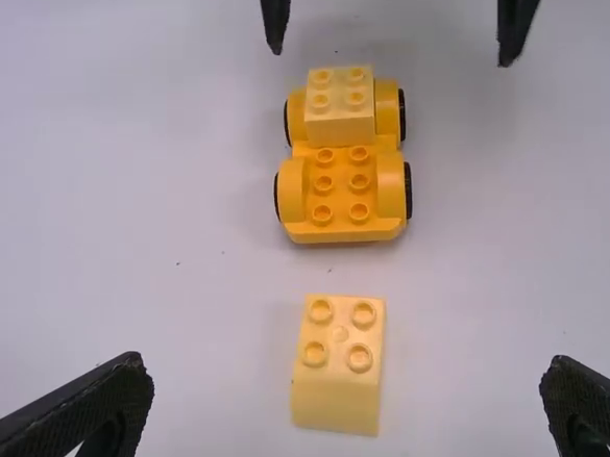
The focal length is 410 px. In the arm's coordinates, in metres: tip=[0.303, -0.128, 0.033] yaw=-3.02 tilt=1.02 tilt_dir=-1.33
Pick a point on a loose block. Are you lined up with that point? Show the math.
Loose block: at (338, 387)
Spot straight below the gripper: (375, 411)
Gap right in the picture: about -0.012 m
Gap up in the picture: about 0.008 m
Picture right, in the arm's axes = (cos(yaw), sin(yaw)) = (cos(-3.02), sin(-3.02)) = (-0.993, -0.121)
Picture up, in the arm's axes = (-sin(yaw), cos(yaw)) = (0.121, -0.993)
Move = gap right * picture right + gap up * picture up = -0.012 * (-0.993, -0.121) + 0.008 * (0.121, -0.993) = (0.013, -0.006) m
Target = tip + move = (0.303, -0.128) + (0.013, -0.006) = (0.316, -0.134) m
Length of the move = sqrt(0.013^2 + (-0.006)^2) = 0.014 m
Lined up (within 0.02 m)? 0.014 < 0.02, so yes
